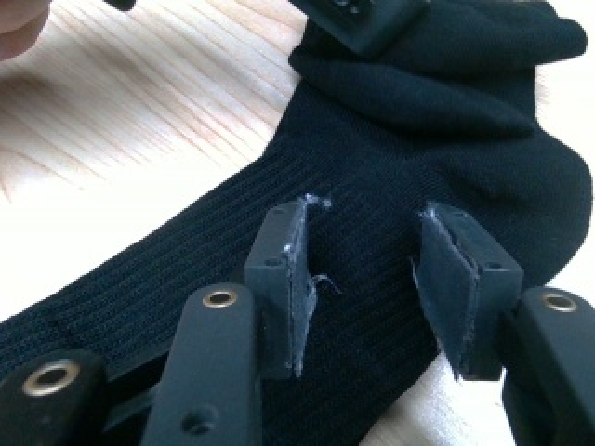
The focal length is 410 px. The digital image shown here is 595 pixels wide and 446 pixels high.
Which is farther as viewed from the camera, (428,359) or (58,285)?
(58,285)

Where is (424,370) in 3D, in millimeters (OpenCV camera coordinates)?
(29, 34, 90)

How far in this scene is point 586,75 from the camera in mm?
144

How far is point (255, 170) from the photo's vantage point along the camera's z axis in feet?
0.396

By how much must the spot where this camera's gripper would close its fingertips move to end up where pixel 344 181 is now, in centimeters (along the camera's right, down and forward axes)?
(-0.5, -1.8, 0.0)

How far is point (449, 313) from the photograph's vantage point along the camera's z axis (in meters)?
0.076

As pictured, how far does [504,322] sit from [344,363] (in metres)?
0.035

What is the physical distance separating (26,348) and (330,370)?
6.7 centimetres

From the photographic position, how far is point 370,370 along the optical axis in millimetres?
85

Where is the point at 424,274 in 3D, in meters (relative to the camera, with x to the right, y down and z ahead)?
(0.029, 0.012, 0.091)

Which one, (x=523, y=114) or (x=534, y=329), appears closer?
(x=534, y=329)

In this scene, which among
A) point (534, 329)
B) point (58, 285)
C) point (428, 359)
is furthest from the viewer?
point (58, 285)

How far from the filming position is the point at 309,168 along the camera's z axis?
0.385 ft

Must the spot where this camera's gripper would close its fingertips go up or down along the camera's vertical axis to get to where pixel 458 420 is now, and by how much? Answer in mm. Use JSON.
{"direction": "down", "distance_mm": 40}

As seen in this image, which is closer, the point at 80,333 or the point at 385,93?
the point at 80,333

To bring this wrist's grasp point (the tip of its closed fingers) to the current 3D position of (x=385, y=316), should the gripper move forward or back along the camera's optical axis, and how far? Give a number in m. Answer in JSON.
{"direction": "back", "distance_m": 0.020}

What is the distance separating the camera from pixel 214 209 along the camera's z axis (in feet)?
0.365

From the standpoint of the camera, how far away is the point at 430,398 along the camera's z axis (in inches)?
3.69

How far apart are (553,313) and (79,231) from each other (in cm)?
12.5

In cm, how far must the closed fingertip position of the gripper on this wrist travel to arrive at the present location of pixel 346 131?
4.0

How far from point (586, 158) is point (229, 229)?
0.116 m

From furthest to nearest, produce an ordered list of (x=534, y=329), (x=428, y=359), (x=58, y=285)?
(x=58, y=285), (x=428, y=359), (x=534, y=329)

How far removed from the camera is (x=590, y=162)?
0.406ft

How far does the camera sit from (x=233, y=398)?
0.049 meters

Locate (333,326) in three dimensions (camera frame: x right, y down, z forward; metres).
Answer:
(0.008, 0.023, 0.091)

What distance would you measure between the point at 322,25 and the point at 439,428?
0.111 metres

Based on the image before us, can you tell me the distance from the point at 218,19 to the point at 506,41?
11.7 cm
